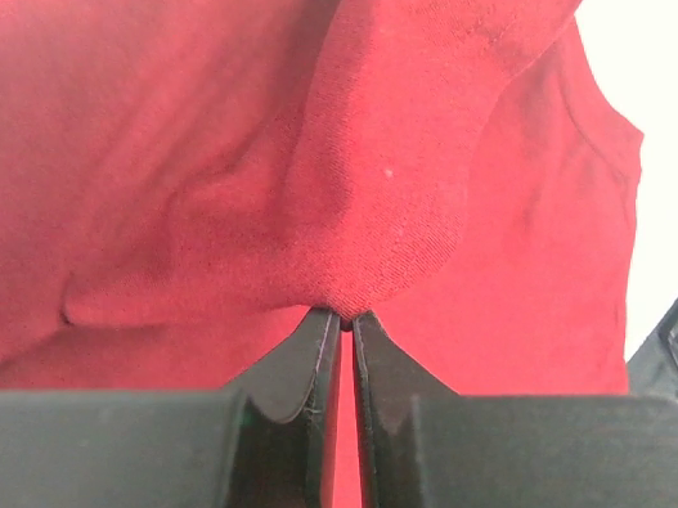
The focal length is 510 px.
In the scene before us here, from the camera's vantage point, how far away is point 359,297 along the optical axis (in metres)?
0.117

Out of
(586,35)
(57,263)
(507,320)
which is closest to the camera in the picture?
(57,263)

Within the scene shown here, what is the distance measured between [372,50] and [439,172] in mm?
34

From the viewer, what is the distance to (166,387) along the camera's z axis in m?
0.198

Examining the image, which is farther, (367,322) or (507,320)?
(507,320)

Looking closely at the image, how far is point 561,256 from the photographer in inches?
11.28

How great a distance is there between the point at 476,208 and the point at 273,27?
126mm

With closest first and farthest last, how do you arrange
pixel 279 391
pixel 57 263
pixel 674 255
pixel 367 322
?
pixel 279 391 → pixel 367 322 → pixel 57 263 → pixel 674 255

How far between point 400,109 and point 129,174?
0.097 metres

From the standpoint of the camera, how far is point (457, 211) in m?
0.128

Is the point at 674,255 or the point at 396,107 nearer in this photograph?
the point at 396,107

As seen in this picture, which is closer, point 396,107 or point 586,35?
point 396,107

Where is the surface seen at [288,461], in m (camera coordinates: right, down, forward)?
(-0.006, 0.025, 0.061)

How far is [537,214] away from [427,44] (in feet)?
0.549

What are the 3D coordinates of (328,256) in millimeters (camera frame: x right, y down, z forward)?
(-2, 1, 116)

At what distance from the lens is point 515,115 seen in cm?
24.0

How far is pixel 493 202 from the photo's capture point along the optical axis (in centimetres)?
24.8

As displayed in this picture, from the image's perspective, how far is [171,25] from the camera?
16.1cm

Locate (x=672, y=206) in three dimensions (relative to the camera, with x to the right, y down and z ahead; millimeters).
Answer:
(221, -32, 327)

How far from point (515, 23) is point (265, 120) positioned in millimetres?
91

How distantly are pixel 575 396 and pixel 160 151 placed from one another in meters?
0.164

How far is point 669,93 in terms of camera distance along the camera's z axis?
0.956ft

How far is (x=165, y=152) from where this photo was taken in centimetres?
17.2
